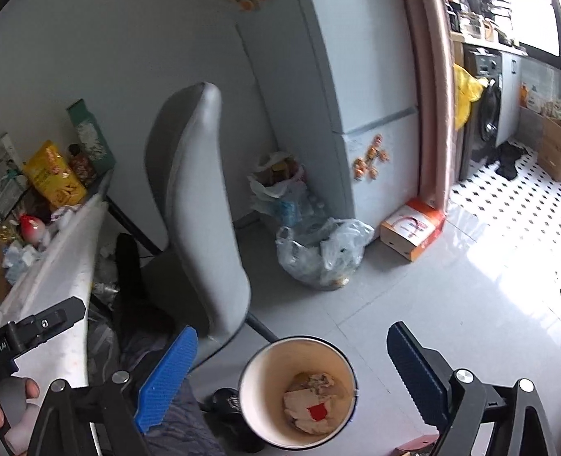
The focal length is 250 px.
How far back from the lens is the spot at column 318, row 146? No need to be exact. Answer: about 0.91 m
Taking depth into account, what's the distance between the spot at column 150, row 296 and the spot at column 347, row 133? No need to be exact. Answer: about 0.78 m
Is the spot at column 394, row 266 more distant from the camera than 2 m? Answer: no
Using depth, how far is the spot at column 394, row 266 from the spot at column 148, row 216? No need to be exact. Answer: about 1.15 m
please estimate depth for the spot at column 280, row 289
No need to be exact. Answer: about 1.07 m
